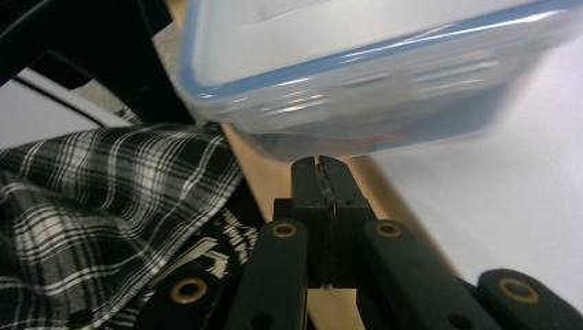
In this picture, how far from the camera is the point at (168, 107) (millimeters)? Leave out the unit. 427
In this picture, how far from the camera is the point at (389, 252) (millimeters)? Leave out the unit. 63
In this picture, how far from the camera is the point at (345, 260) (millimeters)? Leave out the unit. 80
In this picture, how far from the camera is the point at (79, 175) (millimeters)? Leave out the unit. 263
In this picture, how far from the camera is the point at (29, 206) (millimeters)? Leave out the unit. 205
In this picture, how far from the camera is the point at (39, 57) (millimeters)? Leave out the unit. 289
